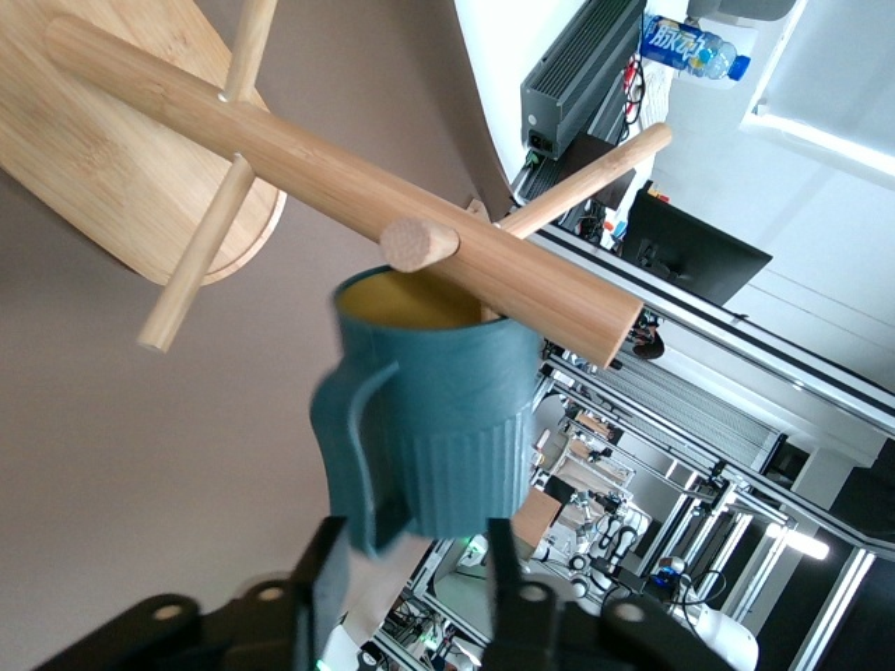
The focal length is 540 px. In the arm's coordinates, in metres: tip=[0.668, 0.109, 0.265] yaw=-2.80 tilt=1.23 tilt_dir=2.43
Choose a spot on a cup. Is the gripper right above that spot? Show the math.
Cup: pixel (421, 415)
Going straight down, the gripper lands at: (363, 506)
Error right in the picture ≈ 0.032 m
Error up in the picture ≈ 0.008 m
Picture right, in the arm's axes = (cos(yaw), sin(yaw)) = (cos(-2.80), sin(-2.80)) = (-0.942, -0.335)
Picture up, in the arm's axes = (-sin(yaw), cos(yaw)) = (0.335, -0.942)
Move = error right · picture right + error up · picture up = 0.032 · (-0.942, -0.335) + 0.008 · (0.335, -0.942) = (-0.027, -0.018) m
Goal = tip + move = (0.668, 0.109) + (-0.027, -0.018) = (0.641, 0.091) m
Length of the move = √((-0.027)² + (-0.018)²) = 0.032 m
Lined up (within 0.02 m)? 0.032 ≥ 0.02, so no
